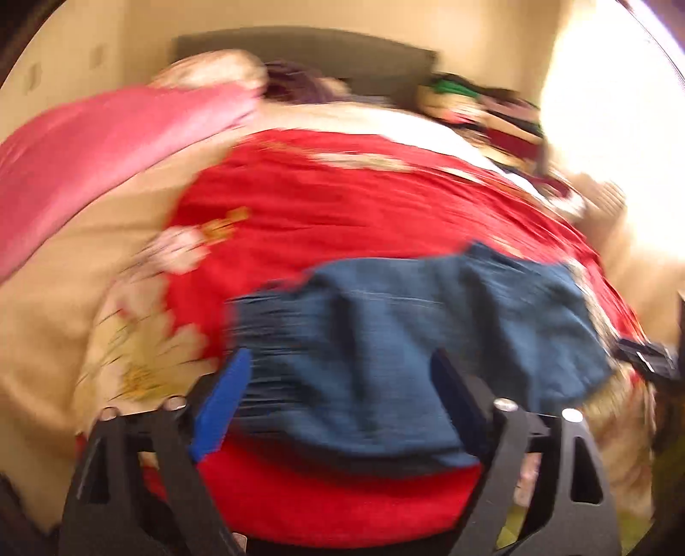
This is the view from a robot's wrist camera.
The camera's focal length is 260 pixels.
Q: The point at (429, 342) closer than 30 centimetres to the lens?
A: Yes.
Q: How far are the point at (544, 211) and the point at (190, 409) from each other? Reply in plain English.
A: Straight line: 77.2 centimetres.
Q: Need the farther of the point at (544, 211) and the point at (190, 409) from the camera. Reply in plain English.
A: The point at (544, 211) is deeper.
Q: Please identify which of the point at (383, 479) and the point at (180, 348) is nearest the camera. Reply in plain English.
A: Should be the point at (383, 479).
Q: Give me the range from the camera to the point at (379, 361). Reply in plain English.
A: 16.0 centimetres.
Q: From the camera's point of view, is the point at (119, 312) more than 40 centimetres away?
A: No.
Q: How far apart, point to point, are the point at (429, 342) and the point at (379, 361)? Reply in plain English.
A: 6.3 centimetres
